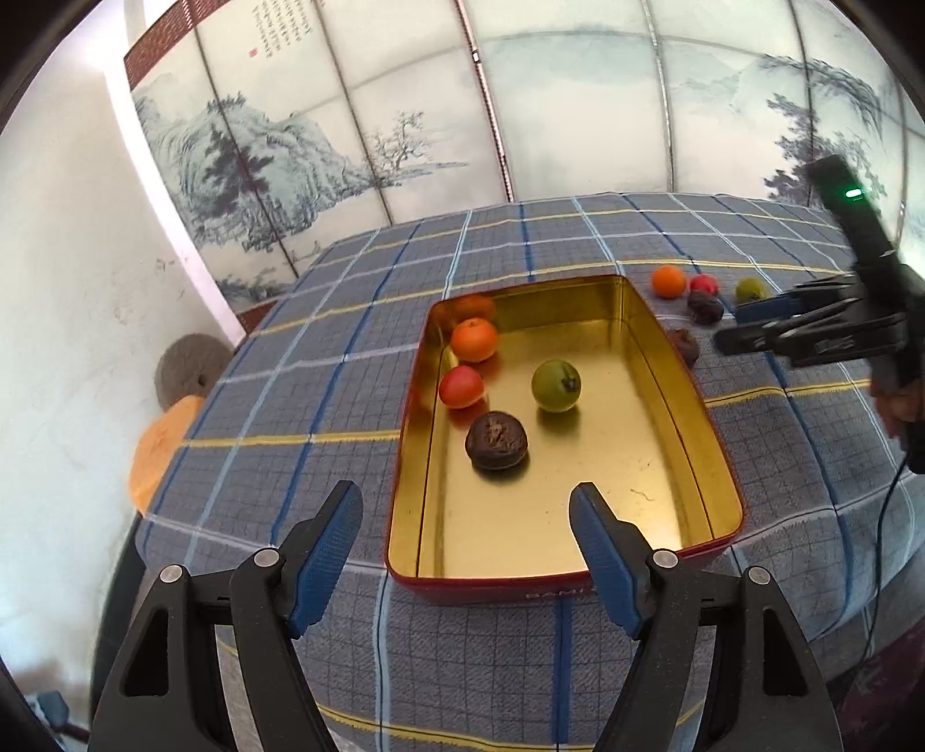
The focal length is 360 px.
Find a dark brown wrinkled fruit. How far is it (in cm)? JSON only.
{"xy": [496, 439], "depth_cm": 21.8}
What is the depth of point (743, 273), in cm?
32.0
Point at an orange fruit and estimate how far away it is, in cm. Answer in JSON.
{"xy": [473, 341], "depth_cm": 29.1}
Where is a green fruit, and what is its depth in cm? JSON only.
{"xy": [557, 382], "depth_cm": 23.1}
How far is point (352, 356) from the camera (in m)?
0.37
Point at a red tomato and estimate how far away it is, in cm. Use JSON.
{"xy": [461, 390], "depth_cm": 25.5}
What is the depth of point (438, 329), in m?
0.31
